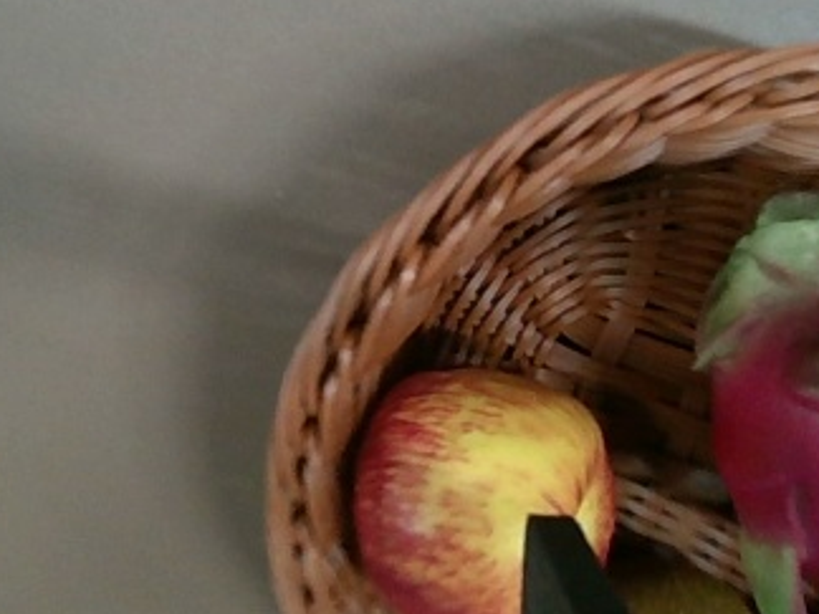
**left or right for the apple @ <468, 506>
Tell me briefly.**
The answer is right.

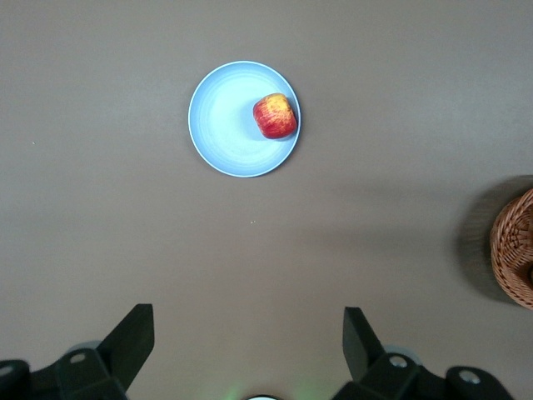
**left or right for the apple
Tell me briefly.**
The answer is right.

